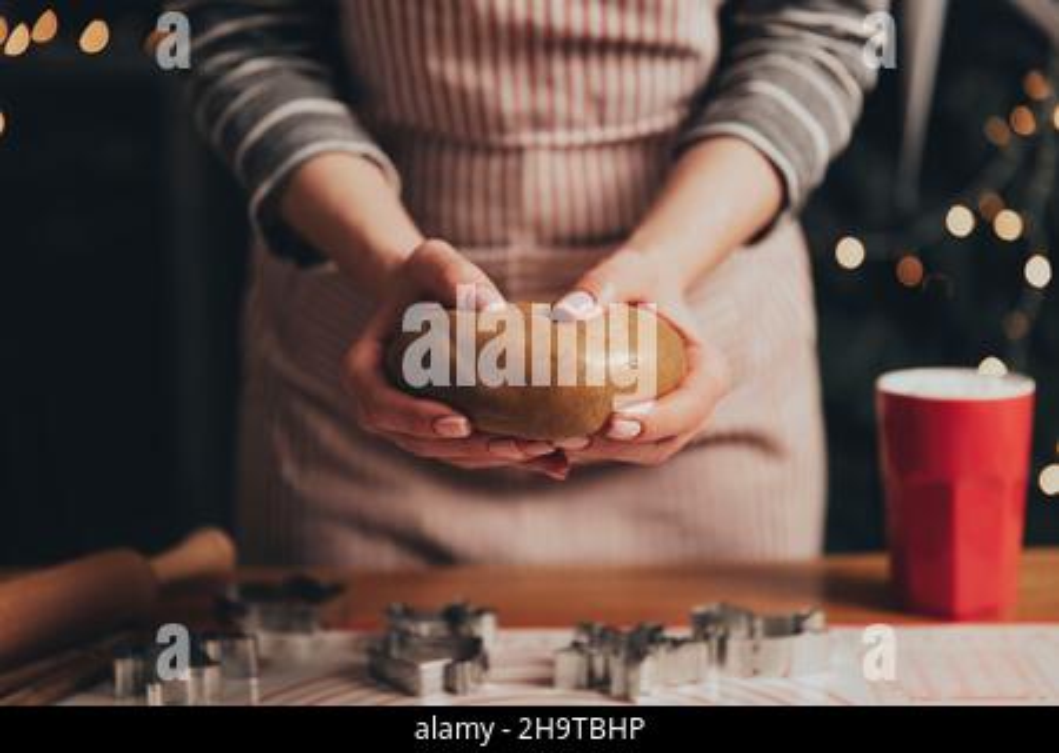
Prompt: Depth estimate for the red ceramic cup, please. Give it in feet.
Response: approx. 3.8 feet

Prompt: What's the depth of the spot at <330, 69> in this frame in feet?
Response: approx. 4.3 feet

Prompt: How far into the scene is the spot at <740, 469>, counting from the camera in feet?
Response: approx. 4.5 feet

Prompt: Can you estimate how far the red ceramic cup at <956, 488> is from the spot at <740, 469> in feet?
Response: approx. 0.7 feet

Prompt: Estimate how far from the lens the spot at <1, 645> is. Give it in feet.
Response: approx. 3.5 feet

